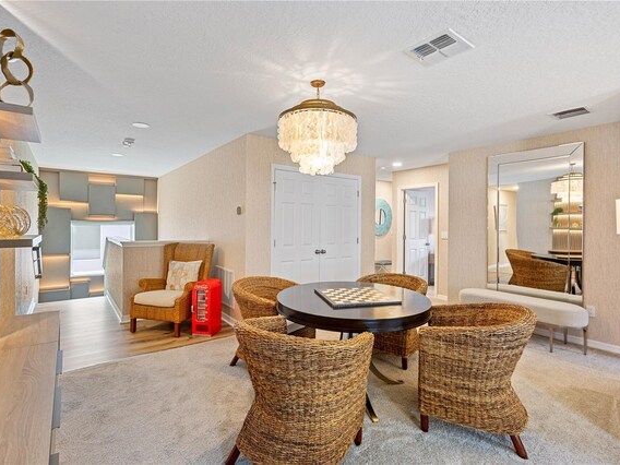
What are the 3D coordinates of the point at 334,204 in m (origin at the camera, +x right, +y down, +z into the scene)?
(0.36, -0.41, 4.99)

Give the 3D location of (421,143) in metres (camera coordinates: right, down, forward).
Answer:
(1.50, -1.19, 4.56)

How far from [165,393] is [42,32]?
99.6 inches

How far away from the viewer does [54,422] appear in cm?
112

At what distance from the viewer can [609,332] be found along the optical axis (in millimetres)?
3591

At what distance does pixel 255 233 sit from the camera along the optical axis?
13.9ft

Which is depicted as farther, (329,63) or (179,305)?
(179,305)

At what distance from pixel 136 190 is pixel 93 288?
229cm

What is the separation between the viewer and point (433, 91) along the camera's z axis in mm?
2834

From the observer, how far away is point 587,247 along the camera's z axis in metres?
3.76

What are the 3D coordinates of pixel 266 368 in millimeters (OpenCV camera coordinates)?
(-193, 608, 1526)

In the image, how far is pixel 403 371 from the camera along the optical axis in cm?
300

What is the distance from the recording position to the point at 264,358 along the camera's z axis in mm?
1512

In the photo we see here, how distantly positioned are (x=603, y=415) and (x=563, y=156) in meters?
2.79

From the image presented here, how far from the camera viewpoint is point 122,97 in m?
3.02

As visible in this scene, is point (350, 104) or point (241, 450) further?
point (350, 104)

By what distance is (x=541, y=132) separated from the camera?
397 cm

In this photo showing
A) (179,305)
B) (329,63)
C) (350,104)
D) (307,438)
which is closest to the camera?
(307,438)

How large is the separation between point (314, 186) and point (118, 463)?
3.67m

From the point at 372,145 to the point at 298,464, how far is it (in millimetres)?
3959

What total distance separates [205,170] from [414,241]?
4.41 meters

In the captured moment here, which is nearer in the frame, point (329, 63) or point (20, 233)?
point (20, 233)

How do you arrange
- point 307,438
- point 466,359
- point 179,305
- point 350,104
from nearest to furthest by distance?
1. point 307,438
2. point 466,359
3. point 350,104
4. point 179,305
